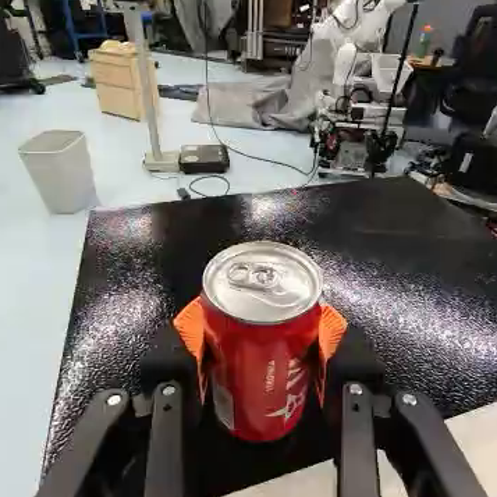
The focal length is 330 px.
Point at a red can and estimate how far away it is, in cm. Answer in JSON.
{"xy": [261, 373], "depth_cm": 16.6}
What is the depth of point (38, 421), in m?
0.963
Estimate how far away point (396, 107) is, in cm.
211.5
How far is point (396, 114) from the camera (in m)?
2.064
